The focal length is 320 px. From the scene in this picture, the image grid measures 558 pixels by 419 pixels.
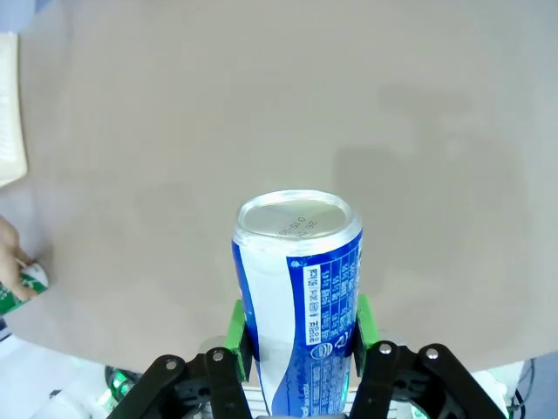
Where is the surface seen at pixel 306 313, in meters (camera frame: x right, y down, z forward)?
(0.007, 0.032, 0.099)

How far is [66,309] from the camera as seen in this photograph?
42.4 centimetres

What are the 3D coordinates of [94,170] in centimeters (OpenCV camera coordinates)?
(-22.4, -5.4, 32.8)

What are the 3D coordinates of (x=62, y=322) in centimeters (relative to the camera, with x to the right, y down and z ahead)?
(-39.2, 18.8, 44.2)

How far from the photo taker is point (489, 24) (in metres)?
0.192

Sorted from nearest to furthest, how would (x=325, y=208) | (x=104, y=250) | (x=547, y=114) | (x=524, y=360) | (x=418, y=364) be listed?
(x=418, y=364)
(x=325, y=208)
(x=547, y=114)
(x=524, y=360)
(x=104, y=250)

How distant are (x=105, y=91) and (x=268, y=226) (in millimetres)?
312

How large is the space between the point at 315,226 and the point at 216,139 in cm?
21.0

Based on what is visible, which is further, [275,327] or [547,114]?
[547,114]

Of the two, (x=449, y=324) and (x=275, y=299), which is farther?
(x=449, y=324)

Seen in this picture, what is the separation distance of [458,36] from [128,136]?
0.332 meters

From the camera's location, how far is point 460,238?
0.252 meters

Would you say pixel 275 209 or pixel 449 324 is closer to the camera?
pixel 275 209

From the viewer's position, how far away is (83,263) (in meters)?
0.377

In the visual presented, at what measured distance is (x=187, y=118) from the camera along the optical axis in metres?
0.282

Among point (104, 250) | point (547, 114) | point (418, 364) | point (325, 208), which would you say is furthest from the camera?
point (104, 250)

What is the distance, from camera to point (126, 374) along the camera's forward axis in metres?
0.571

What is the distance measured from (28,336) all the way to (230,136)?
681 mm

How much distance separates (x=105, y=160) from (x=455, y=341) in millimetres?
433

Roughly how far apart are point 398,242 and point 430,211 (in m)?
0.039

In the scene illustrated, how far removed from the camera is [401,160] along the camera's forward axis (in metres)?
0.247

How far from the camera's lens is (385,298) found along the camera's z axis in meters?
0.284

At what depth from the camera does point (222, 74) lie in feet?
0.860
